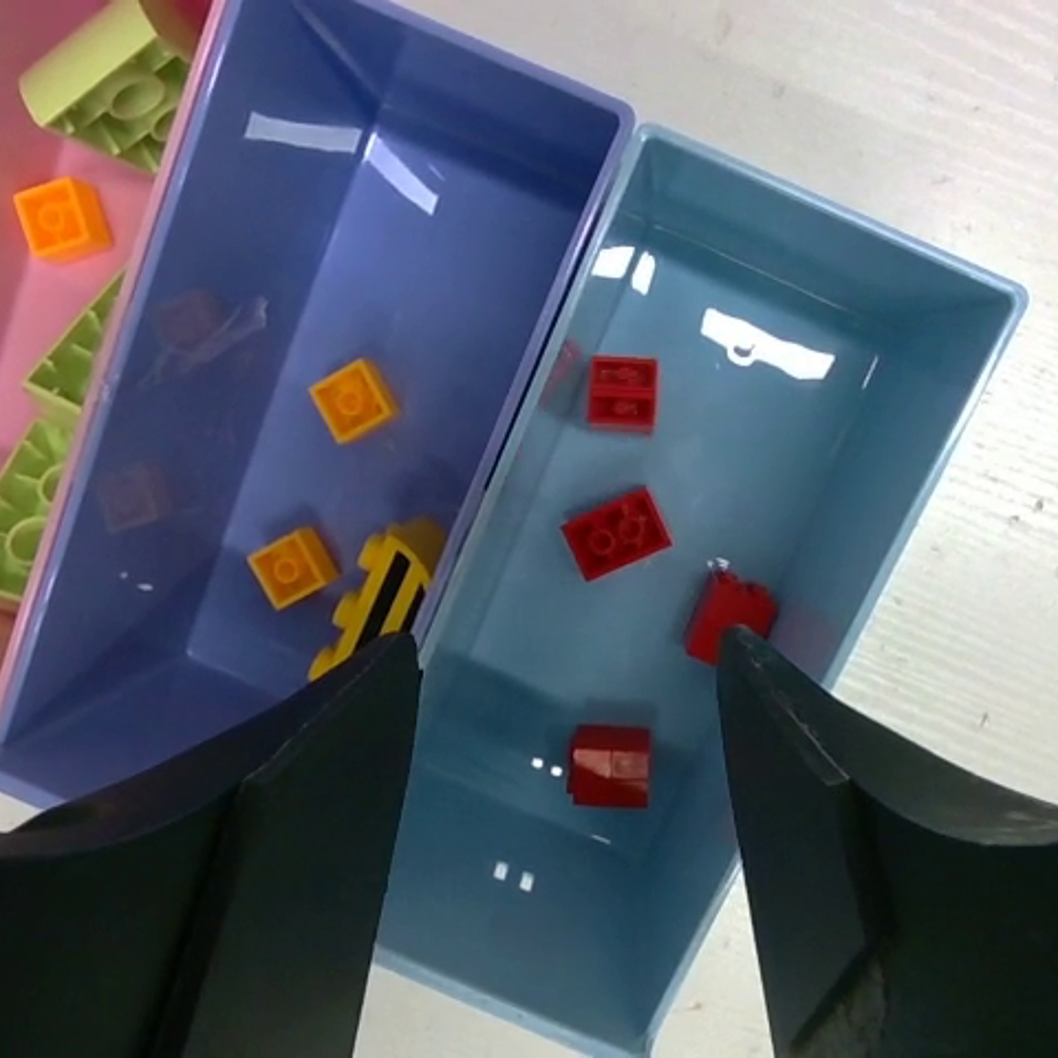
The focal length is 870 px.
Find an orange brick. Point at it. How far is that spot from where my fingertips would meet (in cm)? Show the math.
Where the fingertips would meet: at (566, 648), depth: about 14.9 cm
Orange brick: at (60, 210), depth: about 21.4 cm
Forward = object depth - fingertip depth = 21.4 - 14.9 = 6.5 cm
Right of the fingertips: about -12.8 cm
Down from the fingertips: about -10.0 cm
Total distance = sqrt(forward^2 + right^2 + down^2) = sqrt(6.5^2 + (-12.8)^2 + (-10.0)^2) = 17.5 cm
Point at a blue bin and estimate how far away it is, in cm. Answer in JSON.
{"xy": [825, 347], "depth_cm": 21.6}
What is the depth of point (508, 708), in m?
0.235
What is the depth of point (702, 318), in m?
0.217
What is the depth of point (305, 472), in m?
0.229
